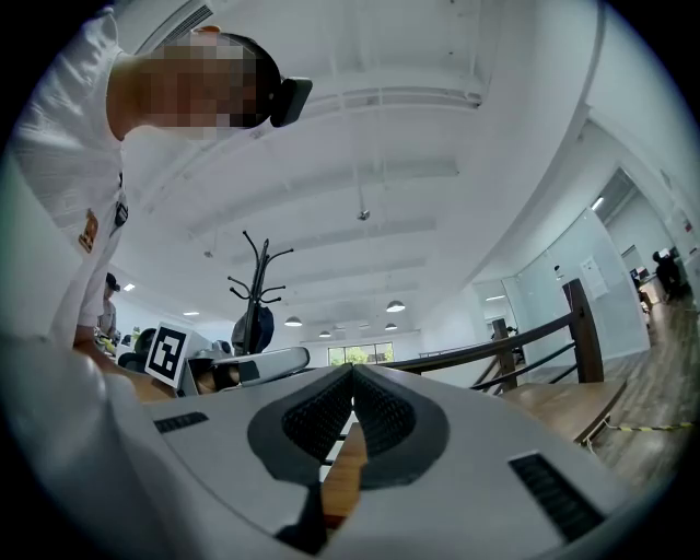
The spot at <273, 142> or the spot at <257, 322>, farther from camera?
The spot at <273, 142>

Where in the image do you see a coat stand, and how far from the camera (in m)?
<257, 280>, 0.9 meters

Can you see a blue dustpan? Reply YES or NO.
NO

